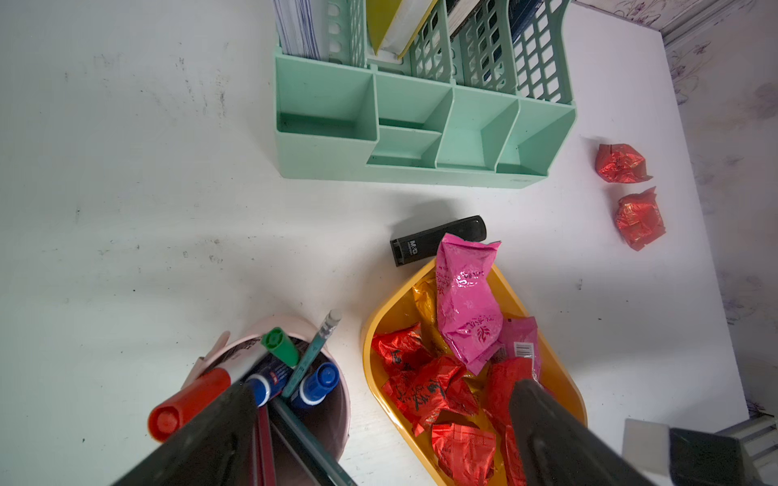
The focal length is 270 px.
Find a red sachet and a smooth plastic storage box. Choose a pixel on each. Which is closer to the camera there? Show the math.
Red sachet: at (463, 446), depth ~ 23.6 cm
Smooth plastic storage box: at (463, 115), depth ~ 31.3 cm
Compare the depths: 23.6 < 31.3
Answer: red sachet
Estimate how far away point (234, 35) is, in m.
0.300
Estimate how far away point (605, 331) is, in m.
0.399
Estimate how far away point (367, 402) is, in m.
0.285
